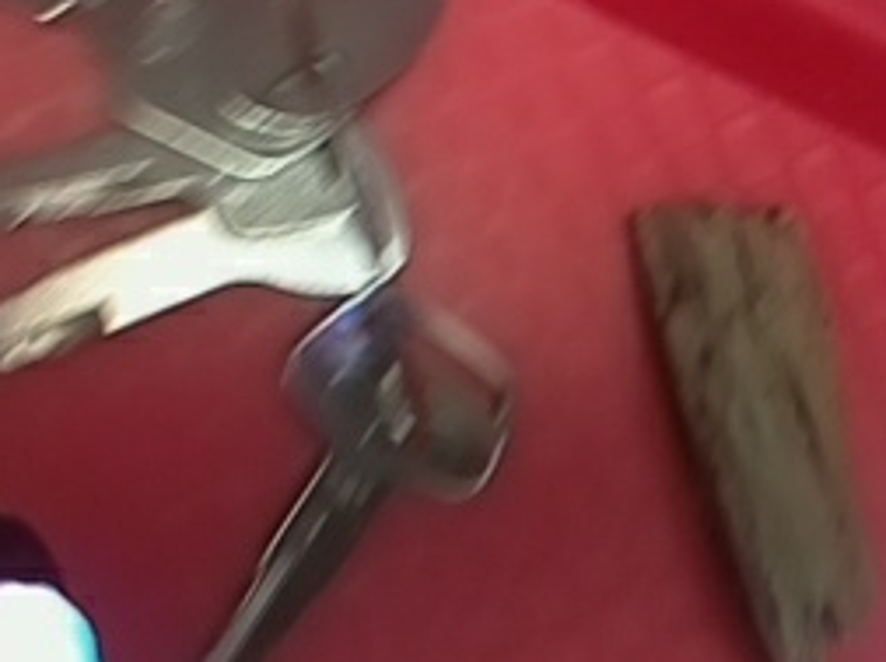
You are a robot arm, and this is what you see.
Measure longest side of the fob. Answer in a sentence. I make the fob about 2.5 inches.
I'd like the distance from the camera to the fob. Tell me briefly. Maybe 5.8 inches.
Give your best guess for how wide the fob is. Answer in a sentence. I'd estimate 0.8 inches.
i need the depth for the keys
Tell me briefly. Looks like 5.8 inches.
